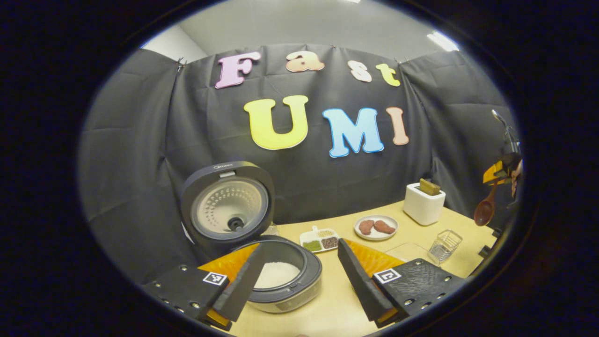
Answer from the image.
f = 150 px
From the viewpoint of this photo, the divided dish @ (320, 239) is 62 cm away.
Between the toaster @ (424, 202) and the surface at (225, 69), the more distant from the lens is the surface at (225, 69).
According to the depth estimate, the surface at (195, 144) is 75 cm from the camera.
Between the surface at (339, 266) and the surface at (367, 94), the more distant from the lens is the surface at (367, 94).
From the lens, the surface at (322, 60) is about 77 cm away.
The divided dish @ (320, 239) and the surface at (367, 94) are 105 cm apart.
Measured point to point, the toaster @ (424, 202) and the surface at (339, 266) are 50 cm apart.
